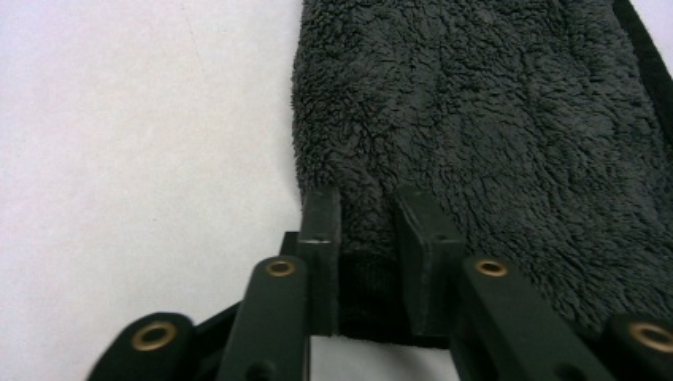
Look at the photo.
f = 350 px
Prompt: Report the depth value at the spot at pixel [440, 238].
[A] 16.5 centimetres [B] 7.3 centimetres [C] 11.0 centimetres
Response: B

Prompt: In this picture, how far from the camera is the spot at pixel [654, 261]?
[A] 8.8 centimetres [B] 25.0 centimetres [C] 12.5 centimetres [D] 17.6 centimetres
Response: A

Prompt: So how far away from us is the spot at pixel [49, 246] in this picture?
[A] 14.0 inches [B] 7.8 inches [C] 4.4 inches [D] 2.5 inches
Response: C

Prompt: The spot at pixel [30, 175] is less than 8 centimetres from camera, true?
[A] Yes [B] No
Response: B

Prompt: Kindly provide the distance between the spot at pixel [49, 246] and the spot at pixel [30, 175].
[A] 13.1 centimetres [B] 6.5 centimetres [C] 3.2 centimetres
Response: C

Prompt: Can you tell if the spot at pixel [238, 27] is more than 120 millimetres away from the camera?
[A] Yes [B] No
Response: A

